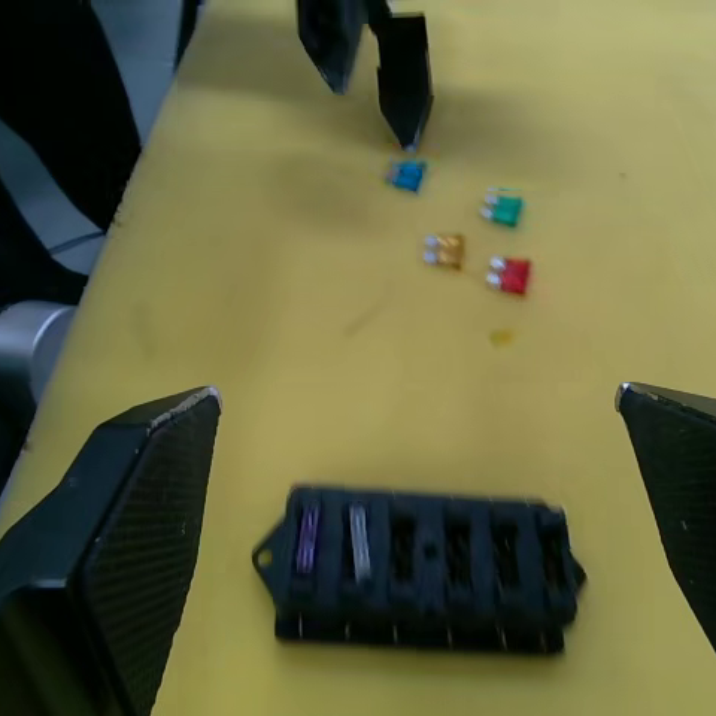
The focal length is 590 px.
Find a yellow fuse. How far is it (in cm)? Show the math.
Position in the image: (443, 246)
Opposite edges: (425, 252), (463, 252)
Size in the image = 463 − 425 = 38 px
Real size ≈ 1.8 cm
Depth = focal length × real size / size in the image = 590 × 1.8 / 38 = 27.9 cm
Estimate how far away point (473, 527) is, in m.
0.18
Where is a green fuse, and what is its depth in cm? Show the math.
Position in the image: (503, 208)
Opposite edges: (485, 201), (521, 211)
Size in the image = √((521 − 485)² + (211 − 201)²) = 37 px
Real size ≈ 1.9 cm
Depth = focal length × real size / size in the image = 590 × 1.9 / 37 = 30.3 cm
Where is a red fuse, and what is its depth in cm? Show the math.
Position in the image: (509, 275)
Opposite edges: (490, 271), (528, 278)
Size in the image = √((528 − 490)² + (278 − 271)²) = 39 px
Real size ≈ 1.8 cm
Depth = focal length × real size / size in the image = 590 × 1.8 / 39 = 27.2 cm
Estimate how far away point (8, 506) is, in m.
0.21
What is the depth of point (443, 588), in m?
0.17
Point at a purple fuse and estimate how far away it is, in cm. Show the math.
Position in the image: (311, 518)
Opposite edges: (303, 574), (311, 507)
Size in the image = √((311 − 303)² + (574 − 507)²) = 67 px
Real size ≈ 2.0 cm
Depth = focal length × real size / size in the image = 590 × 2.0 / 67 = 17.6 cm
